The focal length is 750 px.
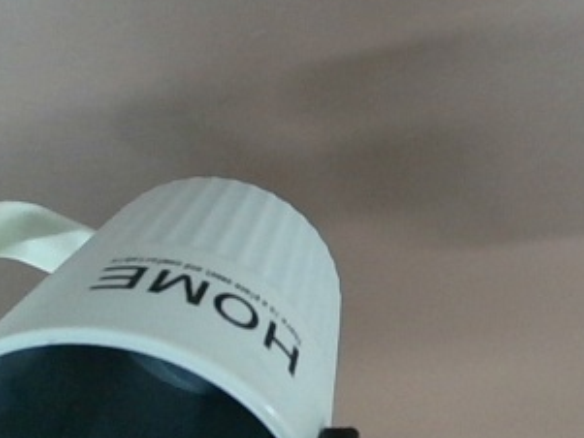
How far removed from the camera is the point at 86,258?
0.537ft

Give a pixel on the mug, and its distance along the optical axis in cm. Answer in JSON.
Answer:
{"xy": [129, 404], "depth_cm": 22.5}

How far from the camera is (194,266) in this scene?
158 mm

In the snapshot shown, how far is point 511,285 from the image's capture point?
0.999ft

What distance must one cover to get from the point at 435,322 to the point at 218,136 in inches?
4.80

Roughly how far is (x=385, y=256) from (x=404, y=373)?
64 millimetres

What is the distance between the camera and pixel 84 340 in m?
0.134

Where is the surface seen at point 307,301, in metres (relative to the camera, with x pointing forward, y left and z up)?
(0.179, -0.004, -0.019)

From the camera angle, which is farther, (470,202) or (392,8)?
(470,202)

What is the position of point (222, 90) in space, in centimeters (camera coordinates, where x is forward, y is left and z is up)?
(28.7, 2.6, 4.9)

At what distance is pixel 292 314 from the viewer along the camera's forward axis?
166mm

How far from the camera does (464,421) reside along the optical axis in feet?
1.147

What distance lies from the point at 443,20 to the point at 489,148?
0.171 feet

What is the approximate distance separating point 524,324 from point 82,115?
0.661 ft

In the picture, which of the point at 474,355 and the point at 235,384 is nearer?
the point at 235,384

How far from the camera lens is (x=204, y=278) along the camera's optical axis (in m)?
0.155

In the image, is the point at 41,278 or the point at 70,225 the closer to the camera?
the point at 70,225

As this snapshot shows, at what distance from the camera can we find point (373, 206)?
0.980 feet
